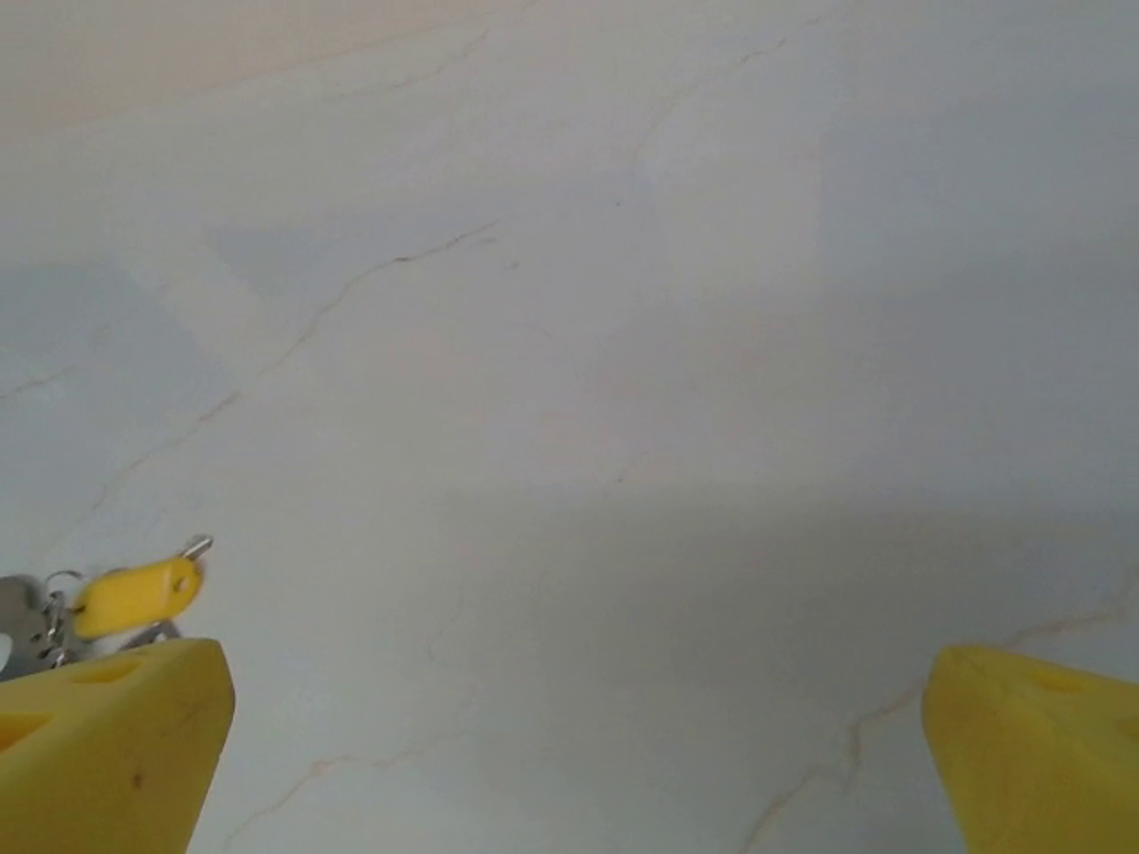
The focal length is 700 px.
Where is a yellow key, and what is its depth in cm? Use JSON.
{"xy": [125, 600], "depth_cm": 24.3}
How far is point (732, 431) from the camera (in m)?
0.215
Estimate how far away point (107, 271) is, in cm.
39.6
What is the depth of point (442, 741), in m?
0.186
